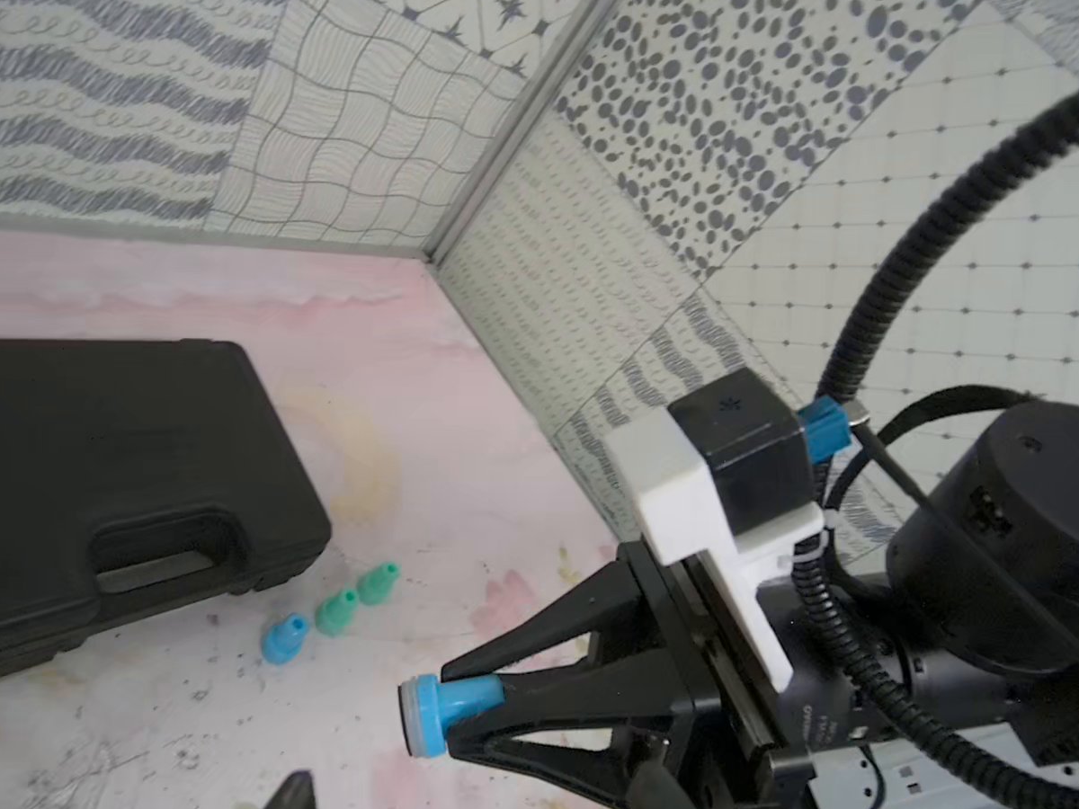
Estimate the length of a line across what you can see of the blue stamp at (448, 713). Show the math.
Physical span: about 3.0 cm
Edges: (402, 719), (489, 709)
Span in the image = sqrt((489 - 402)^2 + (719 - 709)^2) = 88 px
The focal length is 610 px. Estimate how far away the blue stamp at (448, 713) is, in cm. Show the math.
Distance from the camera = focal length * physical span / span in the image = 610 * 3.0 / 88 = 20.8 cm
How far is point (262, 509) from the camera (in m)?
0.427
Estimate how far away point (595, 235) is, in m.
0.842
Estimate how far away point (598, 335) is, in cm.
86.6
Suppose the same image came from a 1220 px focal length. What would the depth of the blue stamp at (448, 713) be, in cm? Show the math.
Distance from the camera = focal length * physical span / span in the image = 1220 * 3.0 / 88 = 41.6 cm
